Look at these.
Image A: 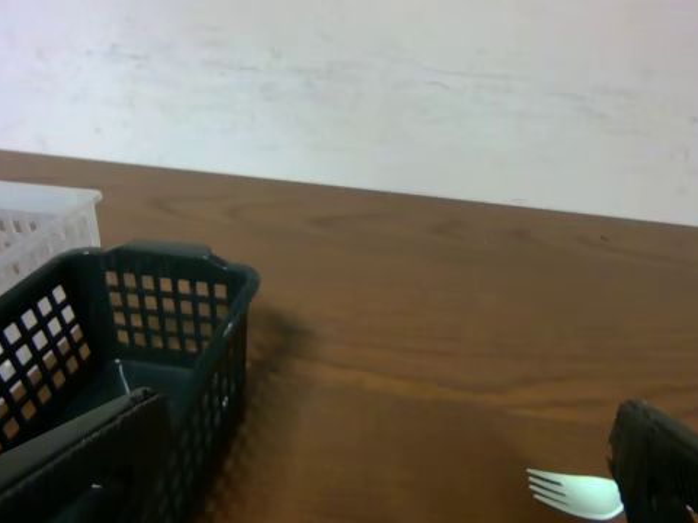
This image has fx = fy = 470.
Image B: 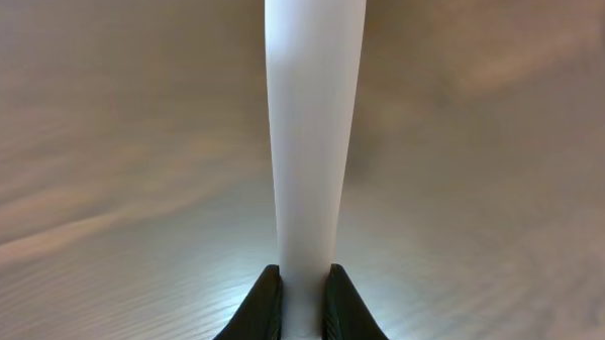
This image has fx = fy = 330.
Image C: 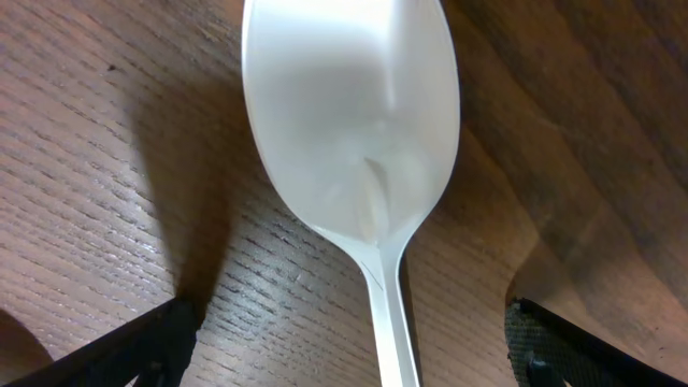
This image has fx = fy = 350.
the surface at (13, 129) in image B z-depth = 23.5 centimetres.
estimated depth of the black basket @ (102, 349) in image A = 33.6 centimetres.
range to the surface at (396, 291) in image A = 43.1 centimetres.
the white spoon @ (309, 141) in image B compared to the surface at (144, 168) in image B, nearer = The white spoon @ (309, 141) in image B.
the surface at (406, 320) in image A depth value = 39.5 centimetres.
